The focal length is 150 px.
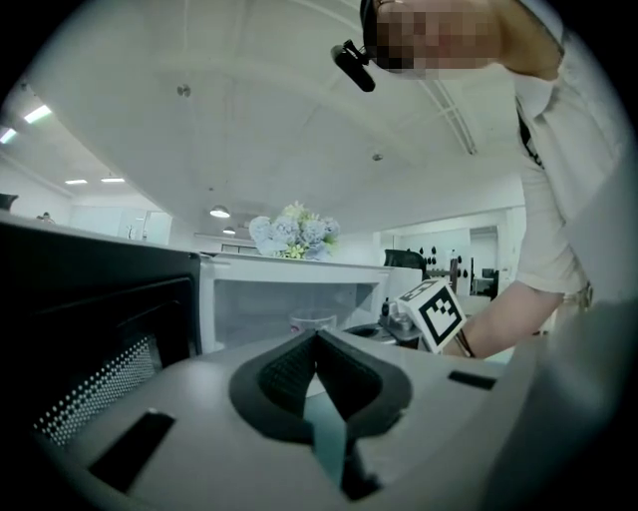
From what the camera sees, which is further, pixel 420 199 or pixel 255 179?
pixel 255 179

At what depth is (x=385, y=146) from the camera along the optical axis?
2769 mm

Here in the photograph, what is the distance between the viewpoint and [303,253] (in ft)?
0.77

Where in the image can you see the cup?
[313, 324]

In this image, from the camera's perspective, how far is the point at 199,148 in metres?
2.43

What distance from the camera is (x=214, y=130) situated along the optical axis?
211.3 centimetres

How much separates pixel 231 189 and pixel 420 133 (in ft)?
17.46

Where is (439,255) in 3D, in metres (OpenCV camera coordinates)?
(4.101, 0.053, 4.319)

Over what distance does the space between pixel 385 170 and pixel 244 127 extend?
139.72 inches

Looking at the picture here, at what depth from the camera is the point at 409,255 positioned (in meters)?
0.98

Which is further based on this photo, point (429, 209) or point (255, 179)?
point (255, 179)

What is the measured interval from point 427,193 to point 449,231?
204.1 centimetres

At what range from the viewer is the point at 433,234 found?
453.1 cm

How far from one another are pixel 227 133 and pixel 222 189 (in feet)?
7.58

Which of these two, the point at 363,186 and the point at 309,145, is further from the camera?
the point at 363,186

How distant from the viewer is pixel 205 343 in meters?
0.14

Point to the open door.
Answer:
[94,309]

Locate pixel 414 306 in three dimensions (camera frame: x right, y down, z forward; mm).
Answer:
(106, 58, 146)

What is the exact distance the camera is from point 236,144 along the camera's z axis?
8.624 feet
